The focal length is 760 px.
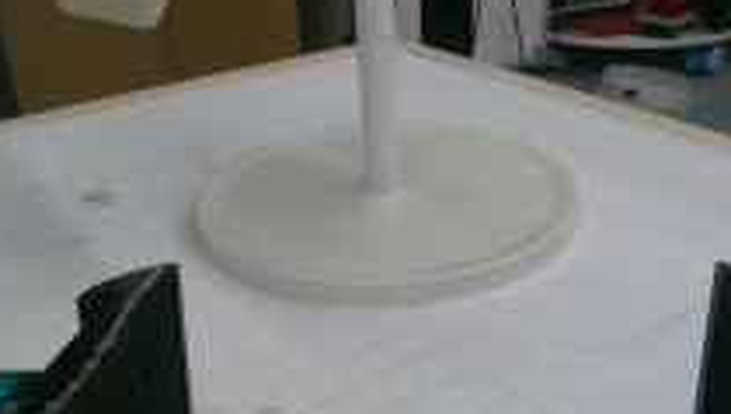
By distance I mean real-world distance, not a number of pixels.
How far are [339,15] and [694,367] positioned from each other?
2.145m

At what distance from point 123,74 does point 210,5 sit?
266mm

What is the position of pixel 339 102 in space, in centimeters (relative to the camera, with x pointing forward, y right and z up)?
(60.0, -2.0, 8.0)

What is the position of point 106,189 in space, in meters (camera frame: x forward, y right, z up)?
(0.467, -0.159, 0.010)

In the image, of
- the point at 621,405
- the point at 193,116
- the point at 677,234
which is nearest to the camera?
the point at 621,405

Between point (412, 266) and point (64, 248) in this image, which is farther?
point (64, 248)

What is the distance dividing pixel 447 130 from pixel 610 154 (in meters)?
0.103

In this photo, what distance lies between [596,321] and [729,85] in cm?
270.2

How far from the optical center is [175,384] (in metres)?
0.099

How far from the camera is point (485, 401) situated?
0.884ft

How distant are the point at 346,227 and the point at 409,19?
1224mm

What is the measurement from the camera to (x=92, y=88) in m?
1.773

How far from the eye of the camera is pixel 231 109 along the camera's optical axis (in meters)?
0.595

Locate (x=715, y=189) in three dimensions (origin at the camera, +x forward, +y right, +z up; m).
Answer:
(0.421, 0.194, 0.009)

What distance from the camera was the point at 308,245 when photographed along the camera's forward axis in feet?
1.196

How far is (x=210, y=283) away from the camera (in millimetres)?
358

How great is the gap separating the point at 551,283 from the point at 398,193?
0.106m

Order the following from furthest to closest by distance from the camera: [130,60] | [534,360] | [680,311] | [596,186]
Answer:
[130,60] → [596,186] → [680,311] → [534,360]

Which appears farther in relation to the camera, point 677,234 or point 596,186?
point 596,186

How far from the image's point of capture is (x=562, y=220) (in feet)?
1.221

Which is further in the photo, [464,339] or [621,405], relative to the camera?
[464,339]

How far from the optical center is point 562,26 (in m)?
2.882

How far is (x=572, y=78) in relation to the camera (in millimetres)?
2801
